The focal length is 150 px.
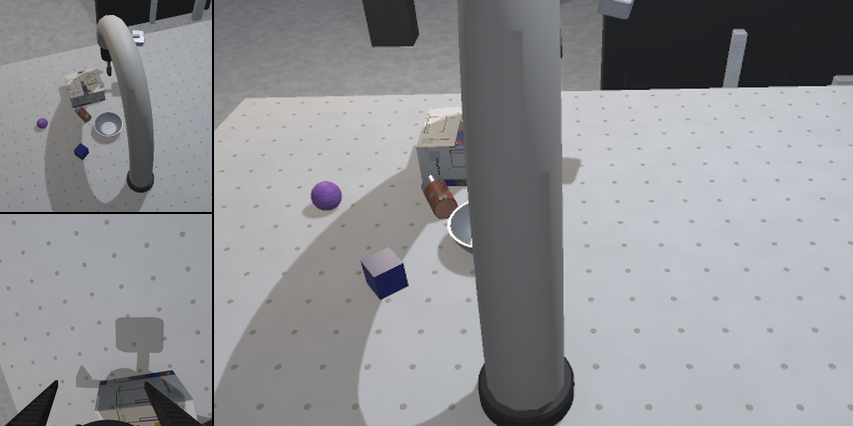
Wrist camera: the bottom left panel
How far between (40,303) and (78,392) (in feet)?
0.555

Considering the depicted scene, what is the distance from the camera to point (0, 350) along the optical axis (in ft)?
0.838

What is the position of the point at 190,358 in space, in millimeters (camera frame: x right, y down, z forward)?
(126, 58, 232)

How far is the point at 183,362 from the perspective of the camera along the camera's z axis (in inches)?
9.22

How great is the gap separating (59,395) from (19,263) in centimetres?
24.0

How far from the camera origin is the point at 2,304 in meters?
0.238

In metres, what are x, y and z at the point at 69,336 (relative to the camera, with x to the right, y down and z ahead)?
(-0.061, 0.029, 0.240)

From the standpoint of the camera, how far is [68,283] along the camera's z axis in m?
0.224

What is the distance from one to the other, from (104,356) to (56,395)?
12.1cm

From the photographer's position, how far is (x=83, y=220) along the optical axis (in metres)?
0.206

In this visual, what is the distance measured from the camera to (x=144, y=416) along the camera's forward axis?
0.595 feet

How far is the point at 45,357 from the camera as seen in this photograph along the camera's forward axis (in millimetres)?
251

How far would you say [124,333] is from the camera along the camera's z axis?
23.2cm

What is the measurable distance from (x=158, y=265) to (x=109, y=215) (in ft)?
0.315

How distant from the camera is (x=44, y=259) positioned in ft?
0.721

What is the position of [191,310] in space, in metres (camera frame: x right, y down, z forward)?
(0.120, -0.013, 0.219)
